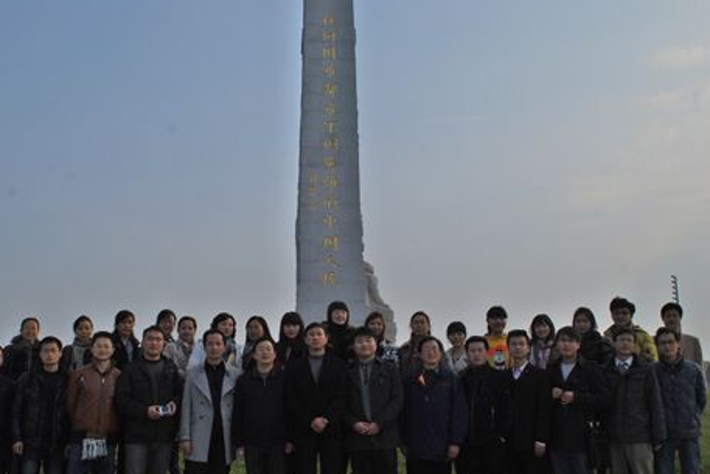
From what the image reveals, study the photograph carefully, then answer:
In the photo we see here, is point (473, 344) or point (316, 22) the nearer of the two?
point (473, 344)

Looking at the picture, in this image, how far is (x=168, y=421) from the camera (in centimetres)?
540

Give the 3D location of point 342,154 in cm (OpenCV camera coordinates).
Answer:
(-18, -117, 1188)

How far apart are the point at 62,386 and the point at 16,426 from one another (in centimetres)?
39

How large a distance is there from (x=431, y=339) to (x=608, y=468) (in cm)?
187

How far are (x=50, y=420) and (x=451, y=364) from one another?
286 cm

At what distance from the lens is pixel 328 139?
11898 millimetres

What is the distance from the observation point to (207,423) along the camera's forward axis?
17.6 ft

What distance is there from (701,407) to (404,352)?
6.67 ft

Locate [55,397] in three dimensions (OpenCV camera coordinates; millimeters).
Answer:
(-1988, 1061, 5353)

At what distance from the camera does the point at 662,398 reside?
557 cm

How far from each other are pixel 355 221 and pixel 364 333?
20.9 feet

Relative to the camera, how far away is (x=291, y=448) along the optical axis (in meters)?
5.39

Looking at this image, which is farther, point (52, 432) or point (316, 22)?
point (316, 22)

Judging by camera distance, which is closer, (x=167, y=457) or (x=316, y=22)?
(x=167, y=457)

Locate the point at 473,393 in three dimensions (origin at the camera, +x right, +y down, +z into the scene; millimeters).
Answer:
(780, 1041, 5522)

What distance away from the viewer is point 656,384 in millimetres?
5448

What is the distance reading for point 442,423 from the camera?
17.6 ft

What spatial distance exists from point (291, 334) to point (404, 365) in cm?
84

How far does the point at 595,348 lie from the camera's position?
5.78m

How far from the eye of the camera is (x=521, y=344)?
5471 millimetres
